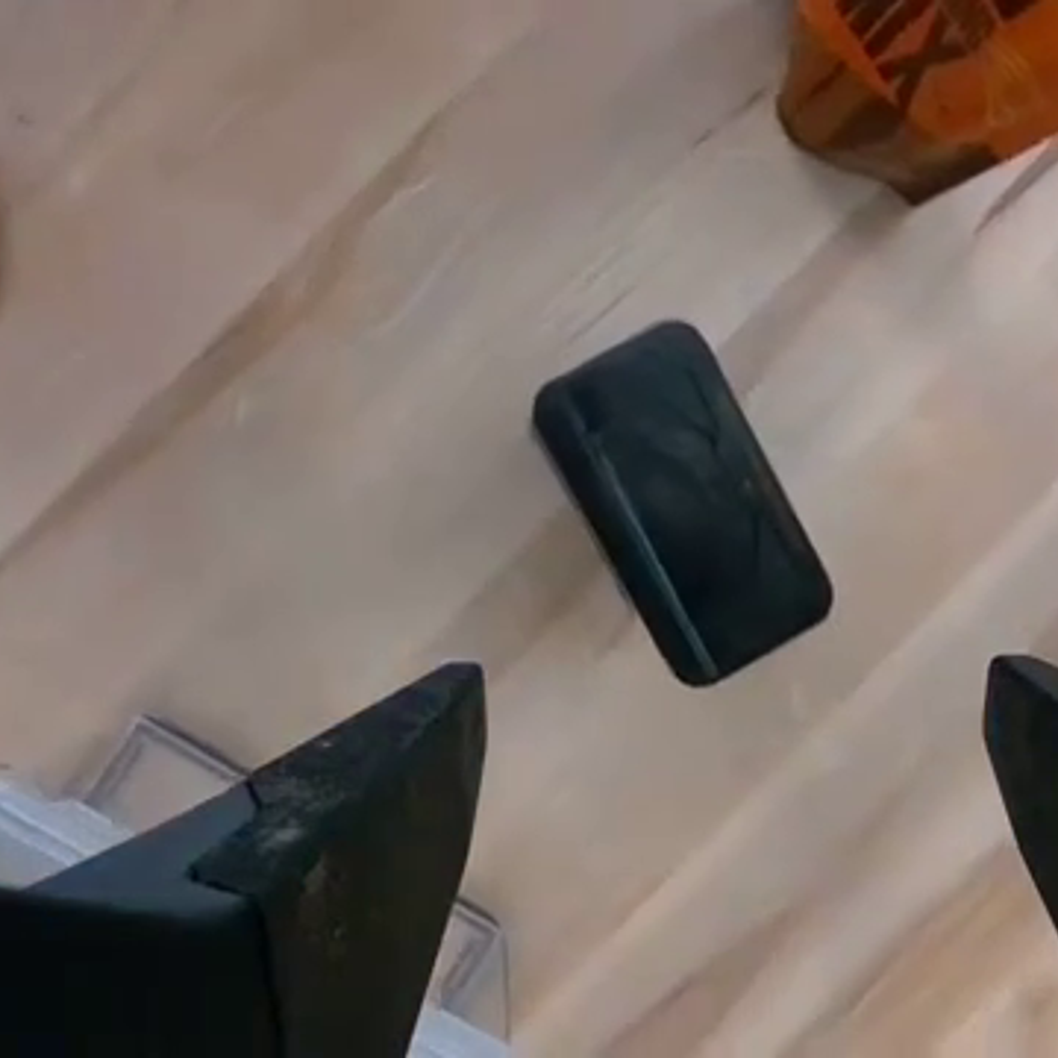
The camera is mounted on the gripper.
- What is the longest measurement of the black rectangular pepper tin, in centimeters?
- 5.8 cm
